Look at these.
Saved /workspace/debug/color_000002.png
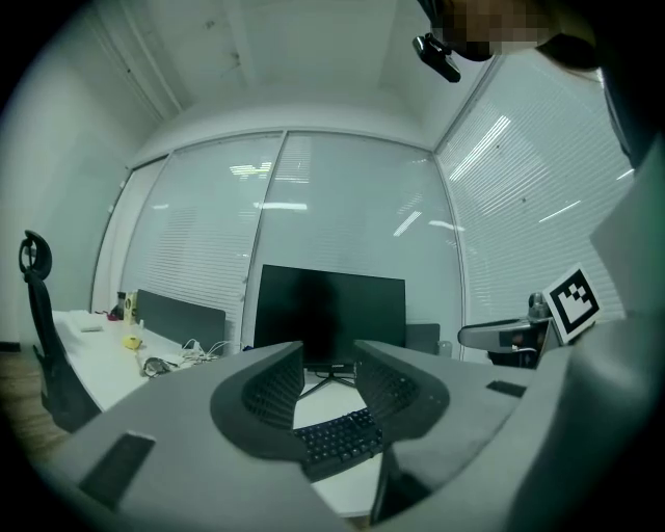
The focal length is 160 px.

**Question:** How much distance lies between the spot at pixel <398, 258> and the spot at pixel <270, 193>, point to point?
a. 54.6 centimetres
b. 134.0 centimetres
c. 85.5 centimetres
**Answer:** c

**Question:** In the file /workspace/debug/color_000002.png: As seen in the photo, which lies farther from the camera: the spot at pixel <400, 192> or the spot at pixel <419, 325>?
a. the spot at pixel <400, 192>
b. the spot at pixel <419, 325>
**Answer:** a

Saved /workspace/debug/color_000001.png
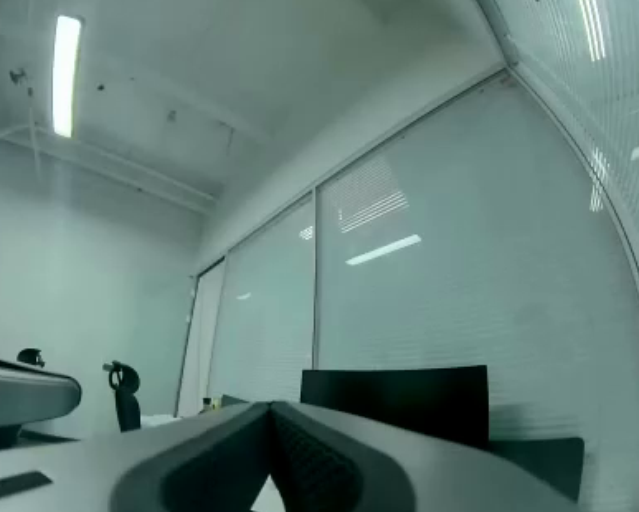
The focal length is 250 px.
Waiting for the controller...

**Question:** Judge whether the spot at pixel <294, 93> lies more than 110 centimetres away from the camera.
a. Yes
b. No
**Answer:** a

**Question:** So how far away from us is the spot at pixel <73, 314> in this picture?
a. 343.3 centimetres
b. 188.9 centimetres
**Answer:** b

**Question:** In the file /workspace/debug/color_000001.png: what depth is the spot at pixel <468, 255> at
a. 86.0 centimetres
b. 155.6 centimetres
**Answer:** a

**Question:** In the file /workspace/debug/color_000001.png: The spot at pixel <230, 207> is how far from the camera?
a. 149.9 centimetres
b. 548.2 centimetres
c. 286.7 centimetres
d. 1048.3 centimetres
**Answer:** c

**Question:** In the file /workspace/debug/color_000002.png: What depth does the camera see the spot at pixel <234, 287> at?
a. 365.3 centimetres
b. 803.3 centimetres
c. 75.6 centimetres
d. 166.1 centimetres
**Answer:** c

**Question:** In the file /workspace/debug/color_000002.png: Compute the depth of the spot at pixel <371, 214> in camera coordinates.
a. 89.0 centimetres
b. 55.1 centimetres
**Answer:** a

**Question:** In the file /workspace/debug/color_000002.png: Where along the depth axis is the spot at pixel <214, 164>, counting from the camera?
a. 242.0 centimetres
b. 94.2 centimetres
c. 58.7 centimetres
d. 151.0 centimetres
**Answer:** b

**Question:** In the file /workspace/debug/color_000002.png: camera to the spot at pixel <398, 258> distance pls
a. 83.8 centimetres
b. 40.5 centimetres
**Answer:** a

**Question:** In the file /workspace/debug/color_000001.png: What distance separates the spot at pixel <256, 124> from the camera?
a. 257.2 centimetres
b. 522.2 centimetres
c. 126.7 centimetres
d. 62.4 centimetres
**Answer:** a

